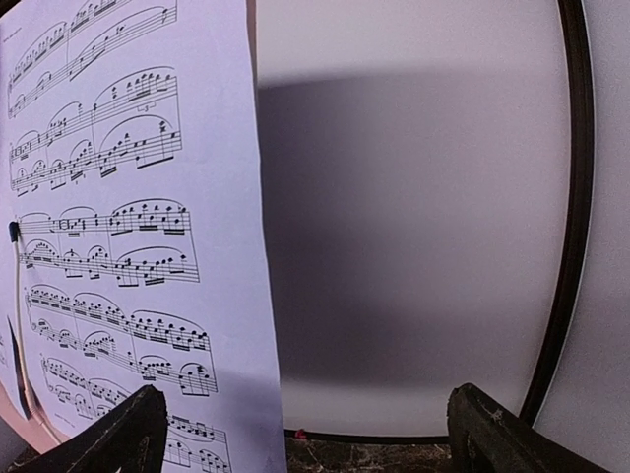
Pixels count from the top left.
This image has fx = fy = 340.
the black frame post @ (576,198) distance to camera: 41.8 cm
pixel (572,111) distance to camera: 39.2 cm
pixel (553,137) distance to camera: 41.7 cm
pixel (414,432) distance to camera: 61.6 cm
